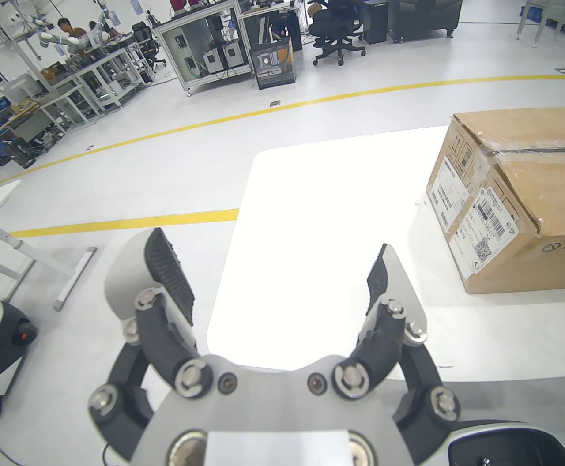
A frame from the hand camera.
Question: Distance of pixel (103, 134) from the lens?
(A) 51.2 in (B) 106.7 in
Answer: (B)

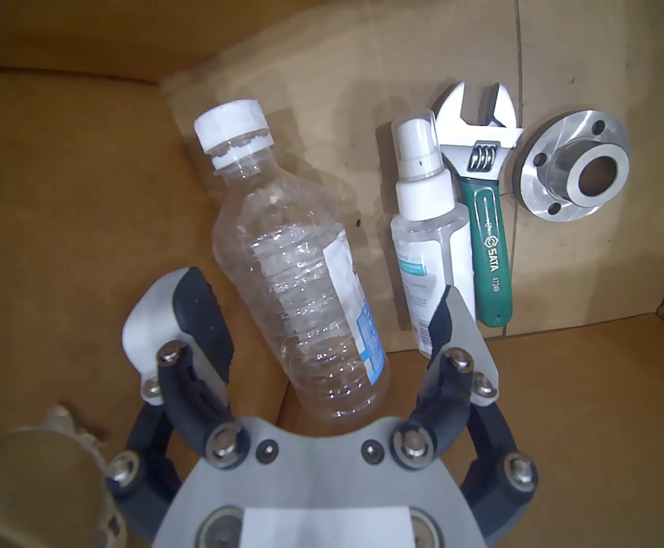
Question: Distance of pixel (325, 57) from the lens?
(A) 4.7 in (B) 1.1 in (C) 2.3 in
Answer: (A)

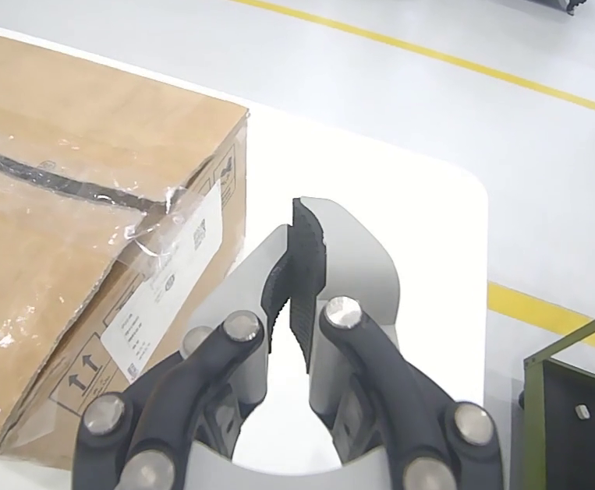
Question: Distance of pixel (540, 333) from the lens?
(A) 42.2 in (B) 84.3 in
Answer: (A)

